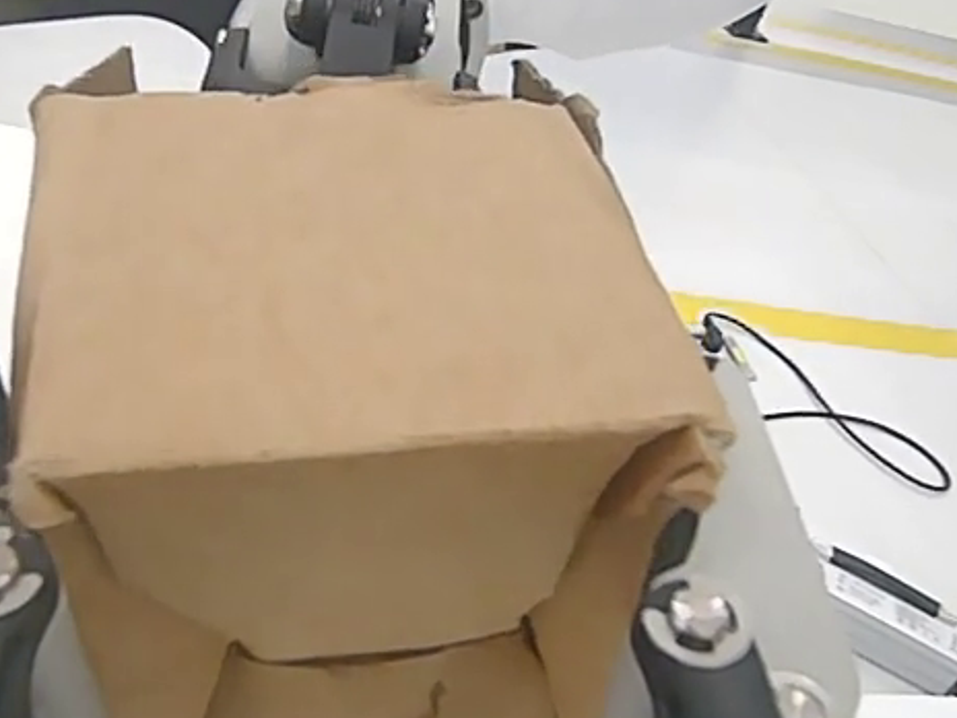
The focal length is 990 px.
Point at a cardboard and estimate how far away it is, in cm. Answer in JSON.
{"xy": [366, 409], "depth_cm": 9.7}
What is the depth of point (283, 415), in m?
0.10
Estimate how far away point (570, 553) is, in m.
0.11
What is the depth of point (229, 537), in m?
0.10
